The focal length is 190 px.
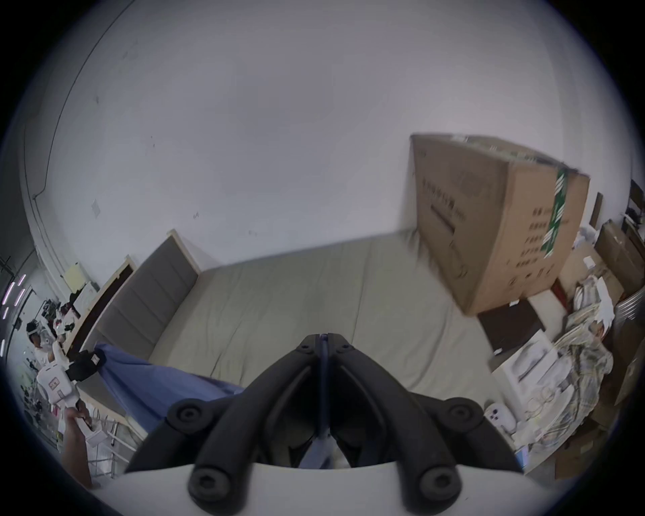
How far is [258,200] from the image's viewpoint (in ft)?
3.115

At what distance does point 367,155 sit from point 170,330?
1.394 m

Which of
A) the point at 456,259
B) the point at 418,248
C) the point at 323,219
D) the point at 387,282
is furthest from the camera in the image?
the point at 323,219

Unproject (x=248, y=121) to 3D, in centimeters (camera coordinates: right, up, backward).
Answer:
(-34.6, 64.1, -69.7)

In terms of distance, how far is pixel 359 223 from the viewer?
1000 millimetres

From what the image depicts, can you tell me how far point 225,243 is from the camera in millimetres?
1129

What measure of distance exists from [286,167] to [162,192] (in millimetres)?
877

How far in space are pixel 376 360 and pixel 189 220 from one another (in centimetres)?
127.8

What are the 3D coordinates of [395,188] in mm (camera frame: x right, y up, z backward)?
(364, 348, -870)

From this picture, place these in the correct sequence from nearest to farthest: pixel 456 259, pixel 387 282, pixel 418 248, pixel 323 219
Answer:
pixel 456 259
pixel 387 282
pixel 418 248
pixel 323 219

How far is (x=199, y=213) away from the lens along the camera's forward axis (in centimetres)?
100.1

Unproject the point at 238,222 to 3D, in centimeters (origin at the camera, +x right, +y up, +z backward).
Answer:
(-49.0, 21.0, -103.5)

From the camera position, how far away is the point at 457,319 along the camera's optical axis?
0.515 metres

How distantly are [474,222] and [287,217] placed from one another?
2.818ft

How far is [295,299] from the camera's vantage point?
0.792 metres

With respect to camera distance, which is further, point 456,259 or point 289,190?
point 289,190

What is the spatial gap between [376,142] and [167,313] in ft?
4.849

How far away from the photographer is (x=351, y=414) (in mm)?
65

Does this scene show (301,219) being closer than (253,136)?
No

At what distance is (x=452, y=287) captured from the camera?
60.7 cm

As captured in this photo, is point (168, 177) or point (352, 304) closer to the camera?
point (352, 304)

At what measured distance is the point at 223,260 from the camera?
121.1 cm

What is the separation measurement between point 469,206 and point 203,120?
1190 millimetres
